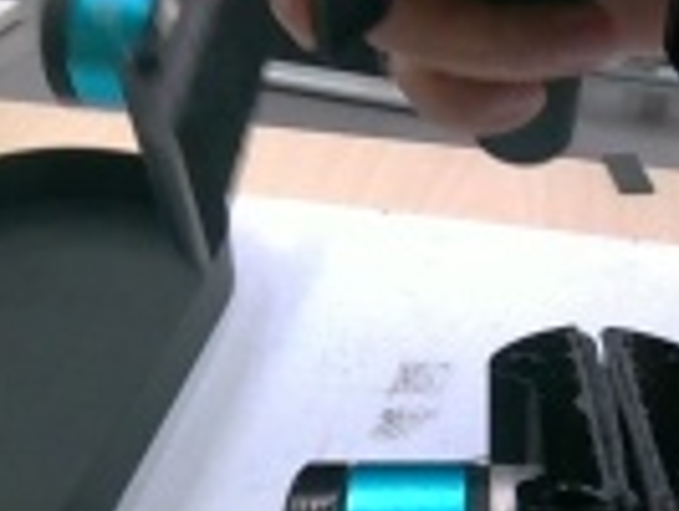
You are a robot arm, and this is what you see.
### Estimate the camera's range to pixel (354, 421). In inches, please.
17.0 in.

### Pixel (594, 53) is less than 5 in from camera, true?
No.

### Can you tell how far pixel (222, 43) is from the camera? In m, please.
0.143 m.

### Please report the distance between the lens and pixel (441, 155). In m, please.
0.654 m.

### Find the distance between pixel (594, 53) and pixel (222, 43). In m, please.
0.113 m.

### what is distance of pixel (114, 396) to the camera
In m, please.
0.449 m.

